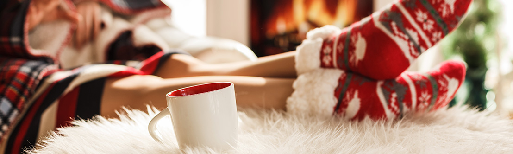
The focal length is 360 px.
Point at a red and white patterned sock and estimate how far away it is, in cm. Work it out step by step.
Location: (374, 92)
Endpoints: (288, 98), (460, 84)
Size in the image = √((460 - 288)² + (98 - 84)²) = 173 px
True size ≈ 29.2 cm
Distance from the camera = focal length × true size / size in the image = 360 × 29.2 / 173 = 60.8 cm
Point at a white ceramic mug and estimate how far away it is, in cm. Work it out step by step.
Location: (201, 116)
Endpoints: (150, 122), (236, 113)
Size in the image = √((236 - 150)² + (122 - 113)²) = 86 px
True size ≈ 10.4 cm
Distance from the camera = focal length × true size / size in the image = 360 × 10.4 / 86 = 43.5 cm
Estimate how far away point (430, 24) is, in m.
0.631
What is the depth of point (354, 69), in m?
0.651
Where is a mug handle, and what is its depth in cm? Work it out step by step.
Location: (154, 125)
Endpoints: (153, 139), (166, 107)
Size in the image = √((166 - 153)² + (139 - 107)²) = 35 px
True size ≈ 4.3 cm
Distance from the camera = focal length × true size / size in the image = 360 × 4.3 / 35 = 44.2 cm
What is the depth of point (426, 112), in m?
0.610
